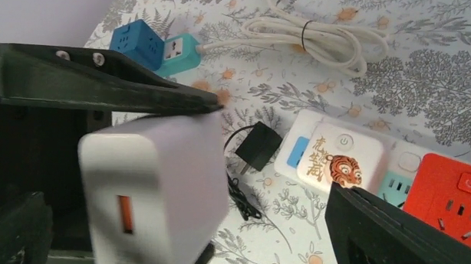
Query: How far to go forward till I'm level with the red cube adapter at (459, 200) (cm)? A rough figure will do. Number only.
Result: 10
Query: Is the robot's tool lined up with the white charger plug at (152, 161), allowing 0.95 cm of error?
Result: No
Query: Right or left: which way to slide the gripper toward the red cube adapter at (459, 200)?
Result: right
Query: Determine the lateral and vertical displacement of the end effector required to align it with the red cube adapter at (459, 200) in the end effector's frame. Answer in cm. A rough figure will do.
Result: right 18 and down 9
